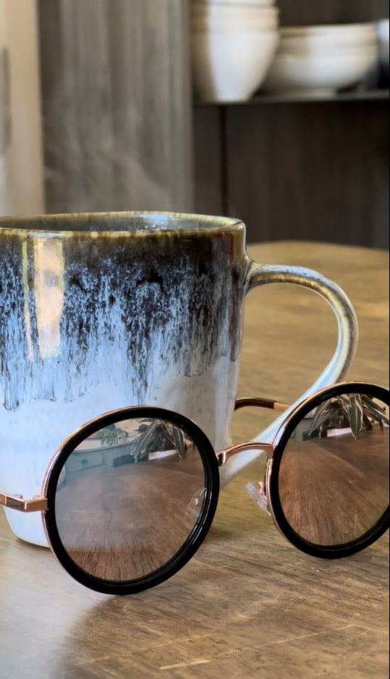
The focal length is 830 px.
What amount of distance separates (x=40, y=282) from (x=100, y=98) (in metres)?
1.42

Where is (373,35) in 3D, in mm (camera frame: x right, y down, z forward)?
(378, -643, 1768)

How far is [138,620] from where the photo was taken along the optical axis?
278mm

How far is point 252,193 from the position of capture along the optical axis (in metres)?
2.14

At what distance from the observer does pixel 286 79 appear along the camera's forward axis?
72.3 inches

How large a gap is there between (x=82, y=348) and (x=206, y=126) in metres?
1.82

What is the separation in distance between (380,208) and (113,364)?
6.46 feet

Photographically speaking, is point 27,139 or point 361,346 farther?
point 27,139

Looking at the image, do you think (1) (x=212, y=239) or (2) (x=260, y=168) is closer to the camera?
(1) (x=212, y=239)

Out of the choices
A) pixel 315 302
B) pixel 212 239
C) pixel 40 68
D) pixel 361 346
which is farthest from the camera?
pixel 40 68

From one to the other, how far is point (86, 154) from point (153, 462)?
1.43 metres

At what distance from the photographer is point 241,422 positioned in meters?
0.48

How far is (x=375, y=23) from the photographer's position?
1812mm

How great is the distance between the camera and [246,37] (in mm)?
1667

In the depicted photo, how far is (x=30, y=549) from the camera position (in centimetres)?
33

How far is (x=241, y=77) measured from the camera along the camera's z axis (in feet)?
5.66

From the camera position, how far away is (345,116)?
213 cm

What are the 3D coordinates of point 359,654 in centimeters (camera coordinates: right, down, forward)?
(5, 10, 26)

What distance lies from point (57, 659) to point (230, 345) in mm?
135

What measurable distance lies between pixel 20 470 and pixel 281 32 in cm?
165

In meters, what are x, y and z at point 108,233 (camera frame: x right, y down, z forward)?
(-0.03, -0.04, 0.29)

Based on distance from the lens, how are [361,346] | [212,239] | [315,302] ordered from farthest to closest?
[315,302], [361,346], [212,239]

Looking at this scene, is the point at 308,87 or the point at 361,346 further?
the point at 308,87
